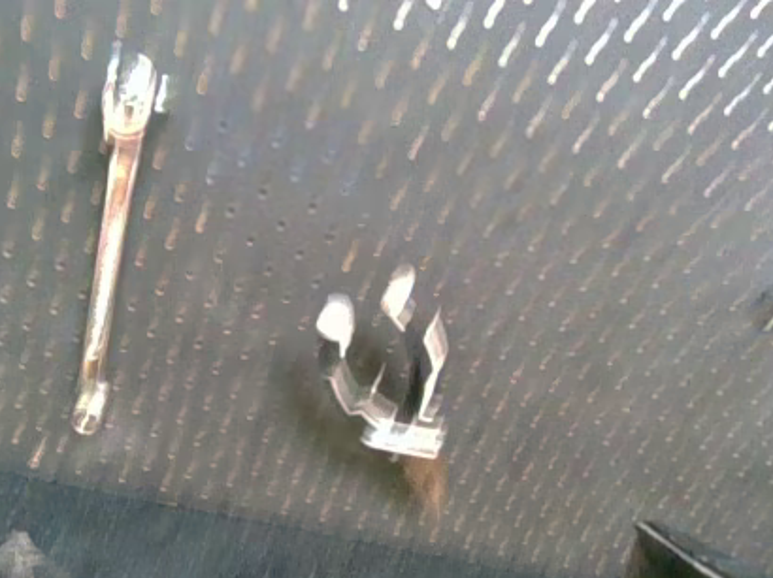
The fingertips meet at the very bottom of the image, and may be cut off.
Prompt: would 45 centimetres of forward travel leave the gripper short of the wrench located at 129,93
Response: no

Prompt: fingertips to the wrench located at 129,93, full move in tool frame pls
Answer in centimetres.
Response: You'd move 9.8 centimetres to the left, 5.2 centimetres up and 21.9 centimetres forward.

